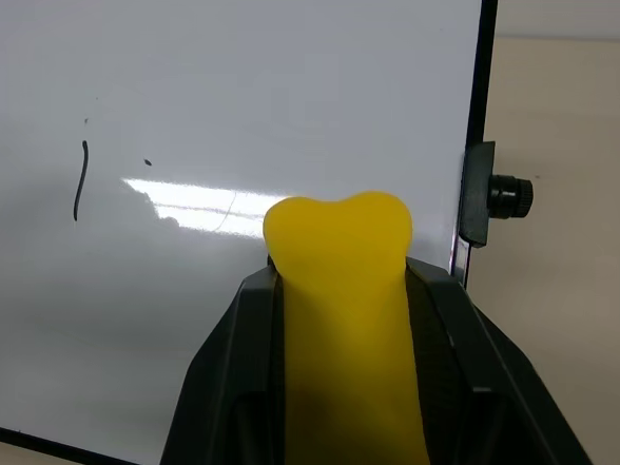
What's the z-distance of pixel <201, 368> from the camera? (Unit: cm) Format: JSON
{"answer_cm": 6.6}
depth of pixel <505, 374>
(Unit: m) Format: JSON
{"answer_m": 0.064}
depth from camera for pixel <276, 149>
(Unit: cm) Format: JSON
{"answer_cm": 12.5}
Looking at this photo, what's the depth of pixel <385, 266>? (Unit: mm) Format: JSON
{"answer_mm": 92}
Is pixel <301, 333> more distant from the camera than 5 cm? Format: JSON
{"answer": true}
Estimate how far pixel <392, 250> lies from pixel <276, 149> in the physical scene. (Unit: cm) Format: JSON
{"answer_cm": 5.1}
